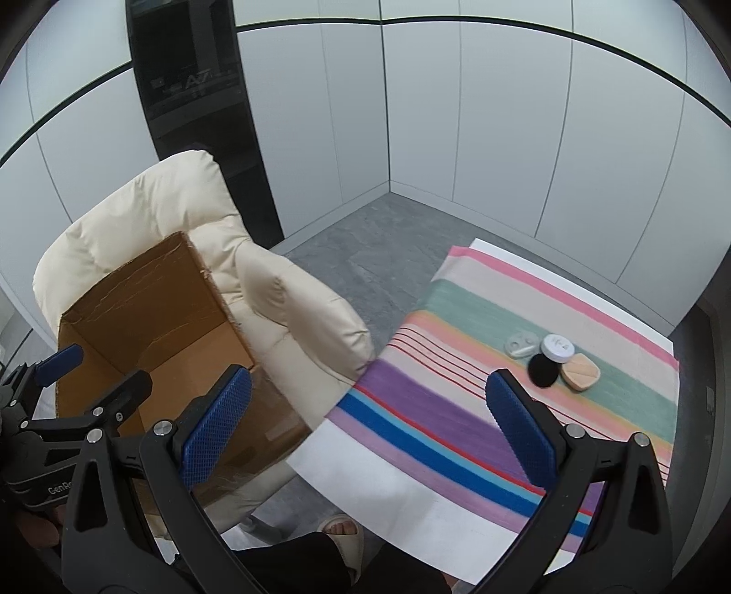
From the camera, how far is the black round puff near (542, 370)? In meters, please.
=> approx. 0.34 m
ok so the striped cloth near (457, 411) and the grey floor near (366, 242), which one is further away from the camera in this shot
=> the grey floor
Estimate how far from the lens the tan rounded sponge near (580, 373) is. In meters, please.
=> approx. 0.31 m
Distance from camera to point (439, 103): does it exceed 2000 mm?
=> no
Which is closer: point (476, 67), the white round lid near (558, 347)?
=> the white round lid near (558, 347)
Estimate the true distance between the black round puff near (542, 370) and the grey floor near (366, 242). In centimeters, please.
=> approx. 106 cm
